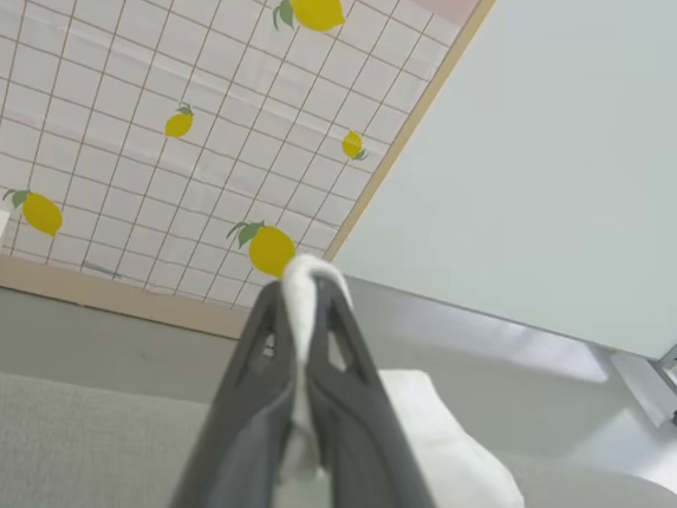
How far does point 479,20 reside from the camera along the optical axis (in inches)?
29.69

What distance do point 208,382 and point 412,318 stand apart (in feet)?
2.101

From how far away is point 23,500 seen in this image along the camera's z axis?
0.930 feet

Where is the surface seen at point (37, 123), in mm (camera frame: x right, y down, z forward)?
(-381, -167, 692)

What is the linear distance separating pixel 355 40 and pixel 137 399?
53.1 cm

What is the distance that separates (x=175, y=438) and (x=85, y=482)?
0.227 ft

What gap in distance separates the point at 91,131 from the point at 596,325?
4.298 ft

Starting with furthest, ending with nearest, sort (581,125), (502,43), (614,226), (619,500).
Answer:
(614,226) → (581,125) → (502,43) → (619,500)

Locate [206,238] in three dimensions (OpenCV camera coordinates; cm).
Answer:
(-20.2, -2.6, 86.2)

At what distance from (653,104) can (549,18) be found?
31.2 centimetres

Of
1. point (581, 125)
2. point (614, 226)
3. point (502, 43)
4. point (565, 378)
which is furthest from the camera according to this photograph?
point (565, 378)

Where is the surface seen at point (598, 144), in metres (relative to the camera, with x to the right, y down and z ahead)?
(0.500, -0.214, 1.170)

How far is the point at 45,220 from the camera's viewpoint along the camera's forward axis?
0.780 metres

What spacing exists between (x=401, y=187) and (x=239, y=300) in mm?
387

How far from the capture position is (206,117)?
74.4 centimetres

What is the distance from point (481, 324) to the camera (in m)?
1.569

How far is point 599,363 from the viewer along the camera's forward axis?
67.94 inches

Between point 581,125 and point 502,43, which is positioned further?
point 581,125

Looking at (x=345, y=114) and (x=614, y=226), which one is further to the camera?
(x=614, y=226)

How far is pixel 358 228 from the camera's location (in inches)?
45.40

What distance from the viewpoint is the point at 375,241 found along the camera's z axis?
1.187m

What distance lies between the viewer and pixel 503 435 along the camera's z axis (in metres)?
1.241
